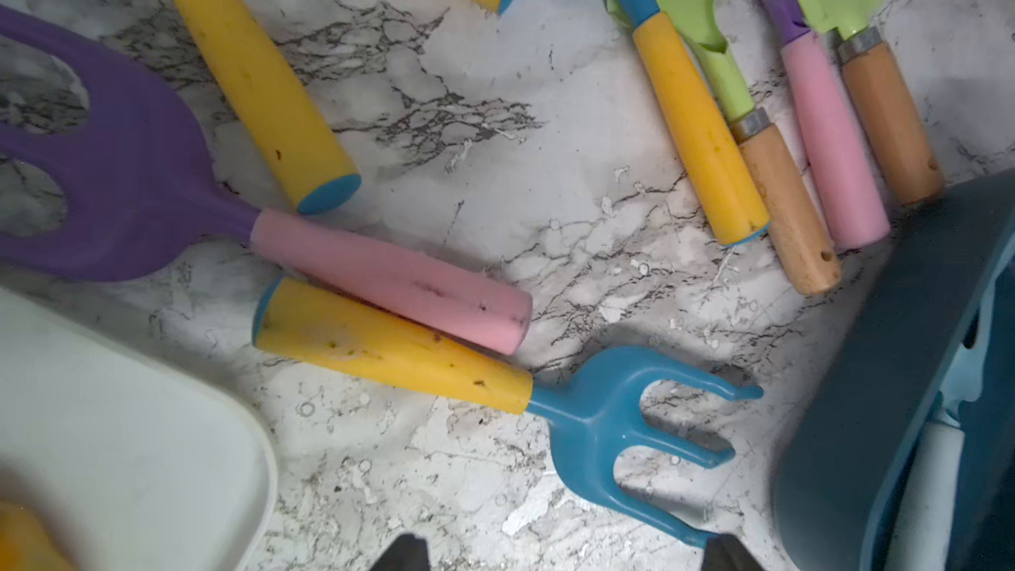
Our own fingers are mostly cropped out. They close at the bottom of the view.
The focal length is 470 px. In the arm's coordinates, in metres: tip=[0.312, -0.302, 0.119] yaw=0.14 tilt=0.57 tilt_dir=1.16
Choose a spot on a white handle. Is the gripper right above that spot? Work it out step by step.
White handle: pixel (919, 543)
Spot straight below the gripper: (476, 418)
Offset right in the picture ≈ 0.222 m
Offset up in the picture ≈ -0.073 m
Picture right, in the arm's axes = (cos(yaw), sin(yaw)) = (cos(0.14), sin(0.14)) = (0.990, 0.140)
Picture up, in the arm's axes = (-sin(yaw), cos(yaw)) = (-0.140, 0.990)
Move = offset right × picture right + offset up × picture up = 0.222 × (0.990, 0.140) + (-0.073) × (-0.140, 0.990) = (0.230, -0.041) m
Target = tip + move = (0.312, -0.302) + (0.230, -0.041) = (0.542, -0.343) m
Length of the move = √(0.230² + (-0.041)²) = 0.234 m
Lined up (within 0.02 m)? 0.234 ≥ 0.02, so no
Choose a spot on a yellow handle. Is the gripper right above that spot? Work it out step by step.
Yellow handle: pixel (306, 156)
Spot straight below the gripper: (476, 418)
Offset right in the picture ≈ -0.062 m
Offset up in the picture ≈ 0.094 m
Picture right, in the arm's axes = (cos(yaw), sin(yaw)) = (cos(0.14), sin(0.14)) = (0.990, 0.140)
Picture up, in the arm's axes = (-sin(yaw), cos(yaw)) = (-0.140, 0.990)
Move = offset right × picture right + offset up × picture up = -0.062 × (0.990, 0.140) + 0.094 × (-0.140, 0.990) = (-0.075, 0.084) m
Target = tip + move = (0.312, -0.302) + (-0.075, 0.084) = (0.237, -0.218) m
Length of the move = √((-0.075)² + 0.084²) = 0.113 m
Lined up (within 0.02 m)? 0.113 ≥ 0.02, so no
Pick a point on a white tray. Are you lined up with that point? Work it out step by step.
White tray: pixel (6, 399)
Spot straight below the gripper: (476, 418)
Offset right in the picture ≈ -0.154 m
Offset up in the picture ≈ 0.018 m
Picture right, in the arm's axes = (cos(yaw), sin(yaw)) = (cos(0.14), sin(0.14)) = (0.990, 0.140)
Picture up, in the arm's axes = (-sin(yaw), cos(yaw)) = (-0.140, 0.990)
Move = offset right × picture right + offset up × picture up = -0.154 × (0.990, 0.140) + 0.018 × (-0.140, 0.990) = (-0.155, -0.004) m
Target = tip + move = (0.312, -0.302) + (-0.155, -0.004) = (0.157, -0.306) m
Length of the move = √((-0.155)² + (-0.004)²) = 0.155 m
Lined up (within 0.02 m)? 0.155 ≥ 0.02, so no
